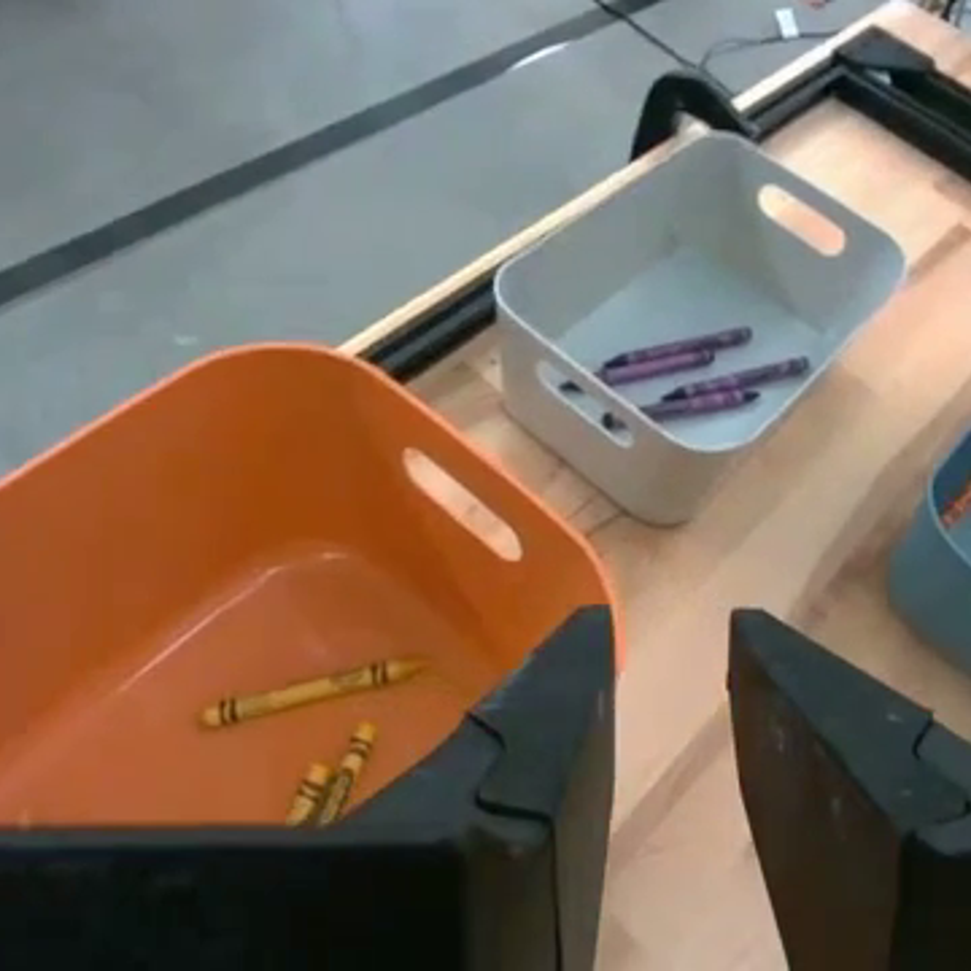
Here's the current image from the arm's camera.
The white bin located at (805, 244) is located forty-three centimetres from the end effector's fingertips.
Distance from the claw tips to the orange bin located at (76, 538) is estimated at twenty-seven centimetres.
